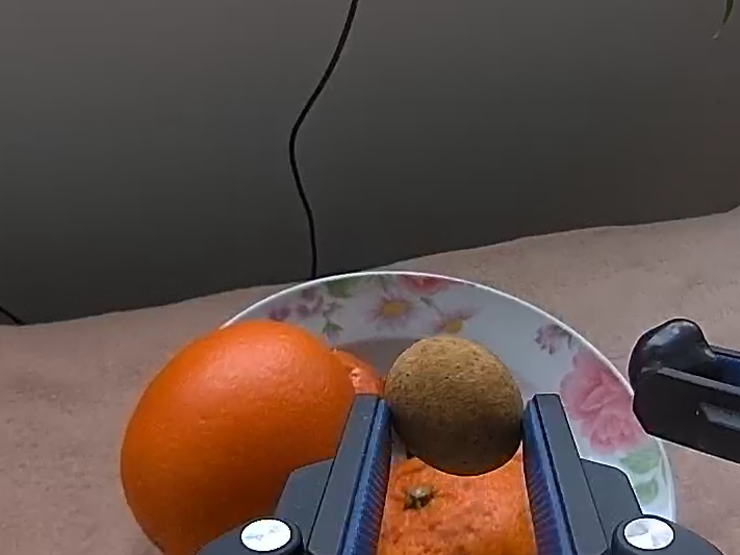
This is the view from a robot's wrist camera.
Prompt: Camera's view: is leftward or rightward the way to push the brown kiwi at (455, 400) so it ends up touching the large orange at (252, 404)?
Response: Leftward.

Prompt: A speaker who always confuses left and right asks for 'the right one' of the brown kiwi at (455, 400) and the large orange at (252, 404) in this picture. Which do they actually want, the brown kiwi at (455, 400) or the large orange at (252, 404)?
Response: The large orange.

